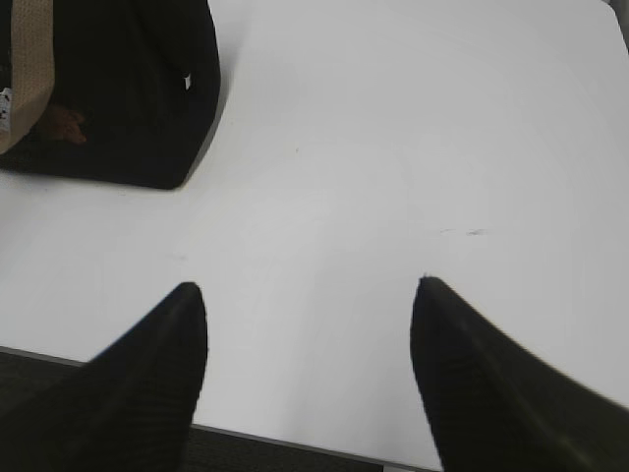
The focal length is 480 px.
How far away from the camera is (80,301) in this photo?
367mm

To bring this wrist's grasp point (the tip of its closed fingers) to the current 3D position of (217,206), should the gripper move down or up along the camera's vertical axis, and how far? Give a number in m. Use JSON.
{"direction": "up", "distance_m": 0.036}

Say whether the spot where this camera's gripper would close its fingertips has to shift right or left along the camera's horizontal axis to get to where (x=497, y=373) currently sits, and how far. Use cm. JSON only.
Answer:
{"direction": "right", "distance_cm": 3.1}

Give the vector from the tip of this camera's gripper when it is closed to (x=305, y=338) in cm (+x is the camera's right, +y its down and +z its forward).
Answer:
(-0.7, 6.2, 23.0)

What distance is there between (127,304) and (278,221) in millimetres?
134

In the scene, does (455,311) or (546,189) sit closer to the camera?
(455,311)

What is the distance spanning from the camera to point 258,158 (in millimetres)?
452

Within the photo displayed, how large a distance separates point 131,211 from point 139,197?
0.054 feet

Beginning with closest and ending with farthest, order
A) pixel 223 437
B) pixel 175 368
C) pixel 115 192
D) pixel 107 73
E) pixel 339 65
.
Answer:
pixel 175 368 → pixel 223 437 → pixel 107 73 → pixel 115 192 → pixel 339 65

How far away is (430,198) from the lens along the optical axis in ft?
1.40

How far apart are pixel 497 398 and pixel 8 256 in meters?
0.42

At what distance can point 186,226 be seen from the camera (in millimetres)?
407

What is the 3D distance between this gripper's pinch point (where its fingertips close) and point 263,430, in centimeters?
22.7

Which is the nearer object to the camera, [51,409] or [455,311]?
[51,409]

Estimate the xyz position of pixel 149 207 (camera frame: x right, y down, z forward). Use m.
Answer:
(-0.144, -0.009, 0.418)

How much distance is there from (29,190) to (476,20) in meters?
0.52

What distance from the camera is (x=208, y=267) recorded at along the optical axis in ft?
1.26

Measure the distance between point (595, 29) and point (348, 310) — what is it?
18.58 inches

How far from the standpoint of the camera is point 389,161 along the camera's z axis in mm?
451

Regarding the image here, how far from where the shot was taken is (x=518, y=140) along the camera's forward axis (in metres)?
0.47

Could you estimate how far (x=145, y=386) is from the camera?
7.9 centimetres

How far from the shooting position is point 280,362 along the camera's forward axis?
13.43 inches

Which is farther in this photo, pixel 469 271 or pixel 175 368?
pixel 469 271

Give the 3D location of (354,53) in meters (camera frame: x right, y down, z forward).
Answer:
(0.042, -0.185, 0.544)

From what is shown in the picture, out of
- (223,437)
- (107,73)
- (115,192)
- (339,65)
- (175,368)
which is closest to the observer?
(175,368)

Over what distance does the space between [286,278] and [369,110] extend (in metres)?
0.21

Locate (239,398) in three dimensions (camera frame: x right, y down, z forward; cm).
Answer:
(-5.2, 12.2, 32.7)
